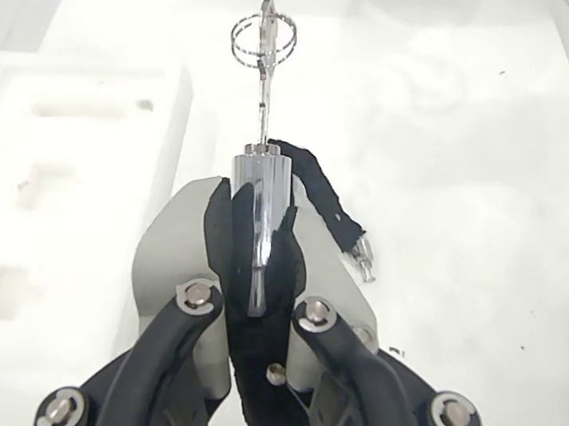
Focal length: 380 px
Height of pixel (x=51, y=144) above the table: 3cm.
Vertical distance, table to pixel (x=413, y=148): 0cm.
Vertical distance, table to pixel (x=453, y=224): 0cm.
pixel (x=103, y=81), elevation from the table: 3cm.
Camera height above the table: 31cm.
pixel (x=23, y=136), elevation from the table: 3cm.
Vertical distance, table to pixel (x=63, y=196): 3cm.
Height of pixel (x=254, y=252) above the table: 20cm.
